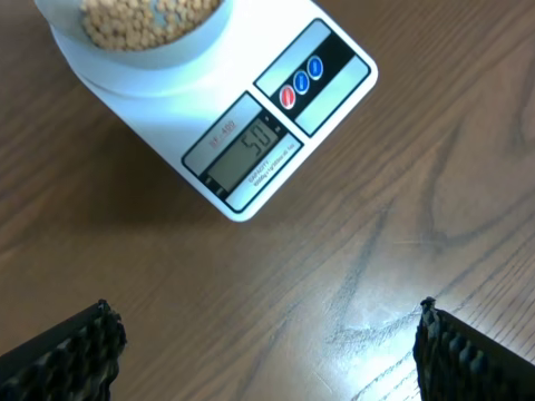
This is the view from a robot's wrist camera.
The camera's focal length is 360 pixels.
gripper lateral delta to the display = 0.9 cm left
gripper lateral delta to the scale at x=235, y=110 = 2.4 cm left
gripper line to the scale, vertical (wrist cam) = 1.8 cm up
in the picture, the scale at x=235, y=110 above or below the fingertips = above
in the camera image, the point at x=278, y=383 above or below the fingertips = below
